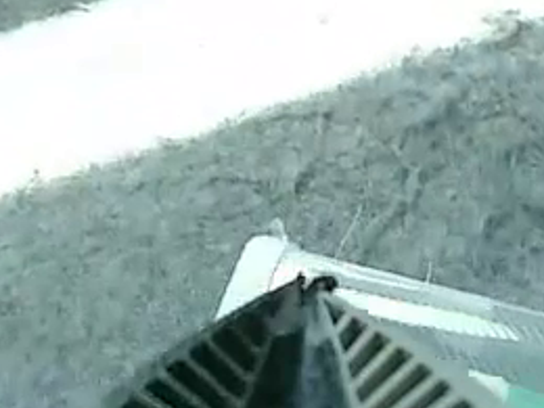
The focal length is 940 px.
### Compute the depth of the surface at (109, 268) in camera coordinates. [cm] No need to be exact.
~26 cm

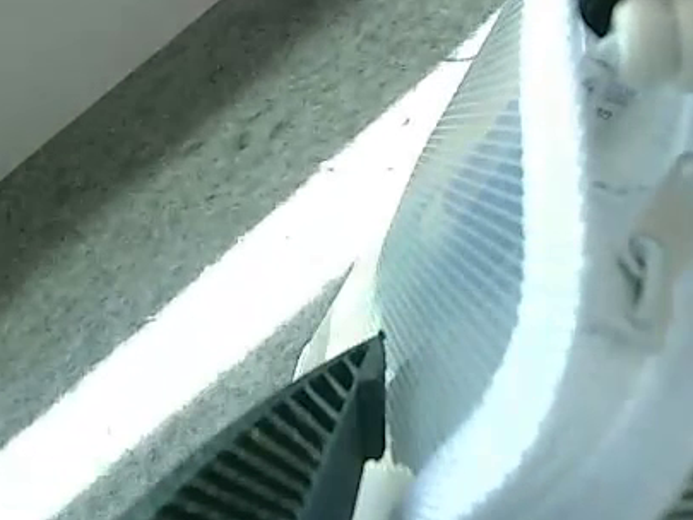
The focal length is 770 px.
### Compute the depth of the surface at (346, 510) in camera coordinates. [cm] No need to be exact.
~11 cm

